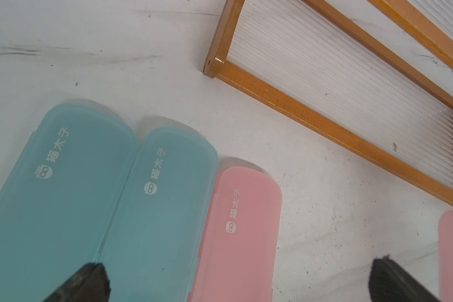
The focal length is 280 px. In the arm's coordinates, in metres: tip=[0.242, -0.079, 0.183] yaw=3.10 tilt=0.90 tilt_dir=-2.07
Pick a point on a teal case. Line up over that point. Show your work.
Teal case: at (151, 248)
Spot straight below the gripper: (134, 236)
Gap right in the image ≈ 0.014 m
Gap up in the image ≈ -0.008 m
Image right, in the arm's axes = (cos(yaw), sin(yaw)) = (cos(3.10), sin(3.10)) = (-0.999, 0.042)
Image up, in the arm's axes = (-sin(yaw), cos(yaw)) = (-0.042, -0.999)
Move = gap right × image right + gap up × image up = 0.014 × (-0.999, 0.042) + (-0.008) × (-0.042, -0.999) = (-0.014, 0.009) m
New position = tip + move = (0.242, -0.079) + (-0.014, 0.009) = (0.228, -0.070) m
Distance to move = √((-0.014)² + 0.009²) = 0.017 m
Already lined up (within 0.02 m)? 0.017 < 0.02, so yes
